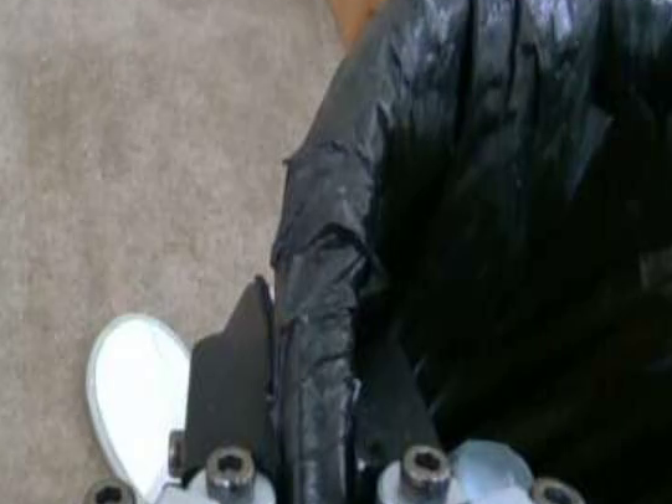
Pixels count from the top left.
Where along the depth axis is point (134, 459), counting from the camera, in cm? Round it. Tell me briefly. -> Estimated at 48 centimeters.
Where along the depth axis is point (639, 111), counting from the camera, in cm? Round it. Tell me briefly. -> Estimated at 19 centimeters.
Where along the depth axis is point (554, 260), counting from the camera, in cm? Round it. Tell me briefly. -> Estimated at 20 centimeters.
Where along the depth axis is point (13, 201), counting from the camera, in cm? Round it. Tell me briefly. -> Estimated at 59 centimeters.
Where along the depth axis is point (534, 54), counting from the camera, in cm? Round it. Tell me briefly. -> Estimated at 17 centimeters.
Where along the depth axis is point (476, 26), counting from the camera, in cm? Round it. Tell me briefly. -> Estimated at 16 centimeters.
